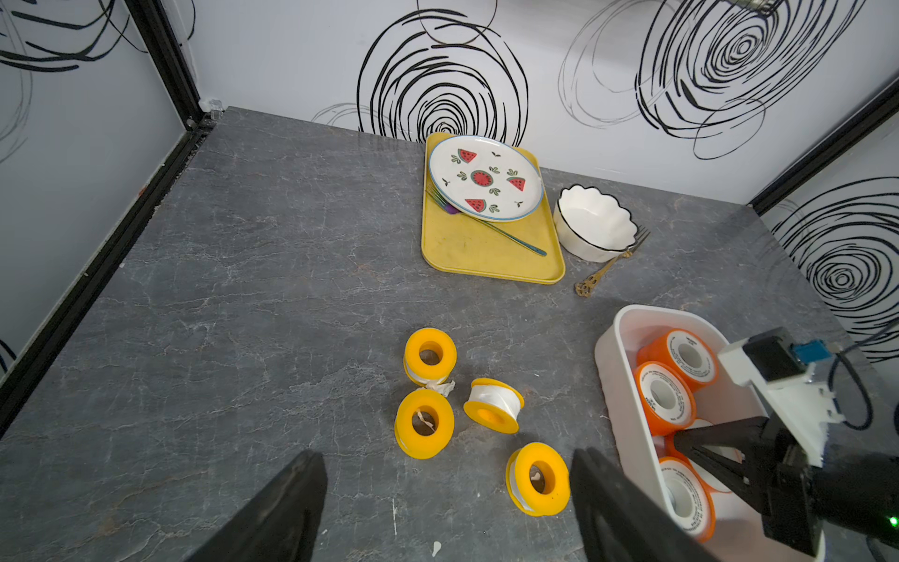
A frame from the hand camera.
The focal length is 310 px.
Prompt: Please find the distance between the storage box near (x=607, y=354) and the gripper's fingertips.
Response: Straight-line range from the fingertips to the storage box near (x=607, y=354): 348 millimetres.

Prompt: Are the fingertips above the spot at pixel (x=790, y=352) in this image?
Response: No.

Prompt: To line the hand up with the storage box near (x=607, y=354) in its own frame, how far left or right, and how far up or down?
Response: Aligning the claw with the storage box near (x=607, y=354) in the gripper's own frame takes 196 millimetres to the right and 156 millimetres down.

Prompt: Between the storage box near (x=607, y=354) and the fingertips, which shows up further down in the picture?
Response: In the picture, the fingertips appear further down.

